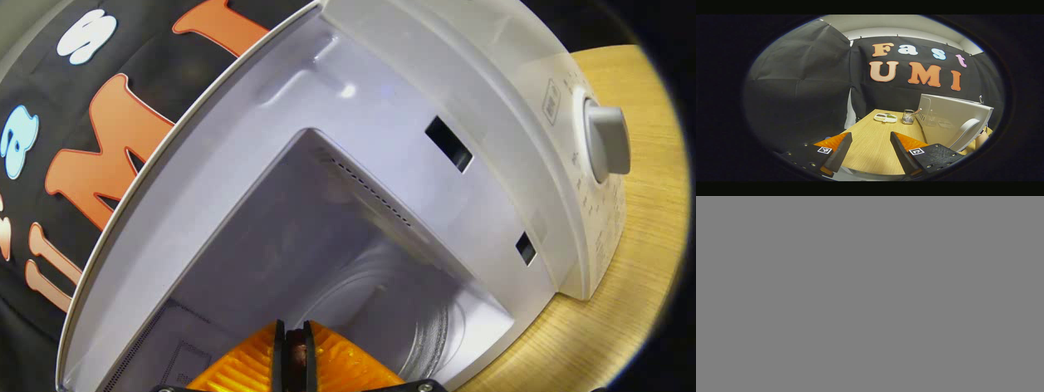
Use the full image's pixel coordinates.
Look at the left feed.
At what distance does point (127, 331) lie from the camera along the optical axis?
5.3 centimetres

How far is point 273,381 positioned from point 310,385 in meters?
0.014

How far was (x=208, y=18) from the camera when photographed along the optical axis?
1.316 ft

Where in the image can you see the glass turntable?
(413, 314)

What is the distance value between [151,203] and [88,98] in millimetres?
635

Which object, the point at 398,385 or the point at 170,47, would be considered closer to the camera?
the point at 398,385

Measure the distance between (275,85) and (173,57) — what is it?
0.552 metres

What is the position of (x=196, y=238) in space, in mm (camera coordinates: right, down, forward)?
(-38, 13, 59)

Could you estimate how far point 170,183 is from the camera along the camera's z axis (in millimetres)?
55

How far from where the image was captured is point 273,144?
61mm

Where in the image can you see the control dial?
(605,142)

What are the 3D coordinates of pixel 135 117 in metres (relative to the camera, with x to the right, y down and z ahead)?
(-0.408, -0.188, 0.381)

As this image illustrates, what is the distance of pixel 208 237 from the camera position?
0.060 meters

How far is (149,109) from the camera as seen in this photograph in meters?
0.388

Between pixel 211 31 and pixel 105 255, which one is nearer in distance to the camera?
pixel 105 255

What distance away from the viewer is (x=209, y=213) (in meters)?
0.059

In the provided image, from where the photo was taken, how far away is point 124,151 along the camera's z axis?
381 millimetres

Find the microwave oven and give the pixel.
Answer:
(388, 140)

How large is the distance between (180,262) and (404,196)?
0.212 ft
